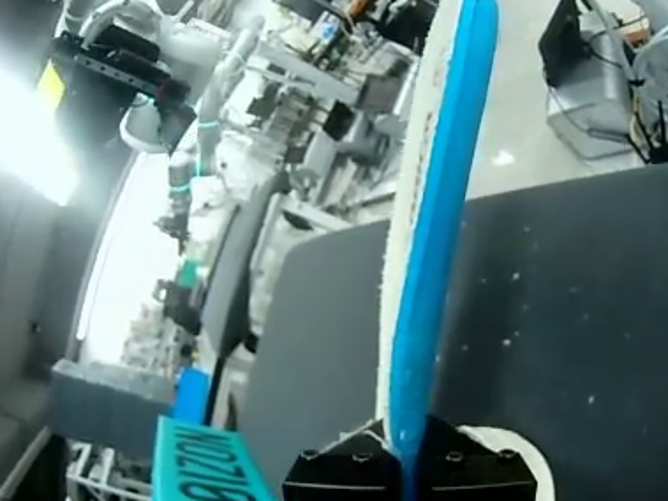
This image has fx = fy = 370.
<question>For this image, determine the depth of the spot at (235,193). Round it.</question>
<answer>509 centimeters.</answer>
<question>Is the spot at (531,117) farther from the camera than the spot at (351,200), or is it the other way around?</question>
<answer>The spot at (351,200).</answer>
<question>At what distance from the camera does the spot at (288,323) appear? Round it.</question>
<answer>57 centimeters.</answer>
<question>Quick one: depth of the spot at (97,410)? Round it.</question>
<answer>143 centimeters.</answer>
<question>How much further from the camera does the spot at (217,207) appear to be than the spot at (501,182)? Round it.</question>
<answer>373 centimeters.</answer>
